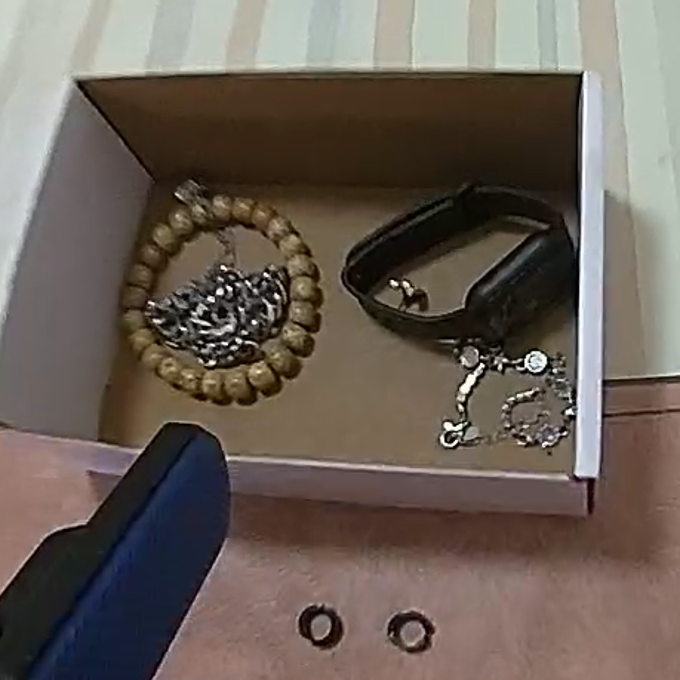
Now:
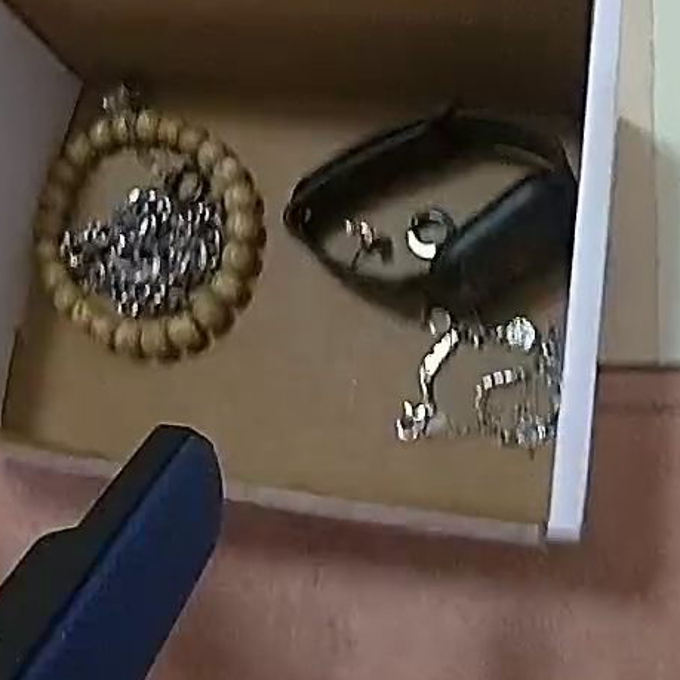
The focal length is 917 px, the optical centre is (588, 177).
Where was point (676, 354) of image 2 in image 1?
[660, 370]
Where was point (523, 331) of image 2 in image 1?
[537, 359]
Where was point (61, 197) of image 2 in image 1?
[145, 274]
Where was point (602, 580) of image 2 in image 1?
[613, 551]
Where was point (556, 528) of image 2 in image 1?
[582, 471]
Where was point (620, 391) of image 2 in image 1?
[619, 401]
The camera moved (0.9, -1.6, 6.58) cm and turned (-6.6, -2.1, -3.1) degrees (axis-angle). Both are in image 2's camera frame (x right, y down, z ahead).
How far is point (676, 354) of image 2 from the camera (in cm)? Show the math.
Match in image 1: (660, 370)
Lens distortion: small
Corrected for the turn = (660, 370) rotated by (6.6, 2.1, 3.1) degrees = (685, 267)
Disparity in y = 267 − 354 = -87 px
Pixels from centre = 267 − 177 = 90 px
Depth = (focal length × move down − pixels from centre × move ahead) / disparity = (917 × (-1.6) − 90 × 6.58) / (-87) = (-1467.2 − 592.2) / (-87) = -2059.4 / (-87) = 23.7 cm
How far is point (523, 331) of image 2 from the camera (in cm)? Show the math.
Match in image 1: (537, 359)
Lens distortion: small
Corrected for the turn = (537, 359) rotated by (6.6, 2.1, 3.1) degrees = (564, 249)
Disparity in y = 249 − 331 = -82 px
Pixels from centre = 249 − 177 = 72 px
Depth = (focal length × move down − pixels from centre × move ahead) / disparity = (917 × (-1.6) − 72 × 6.58) / (-82) = (-1467.2 − 473.76) / (-82) = -1940.96 / (-82) = 23.7 cm
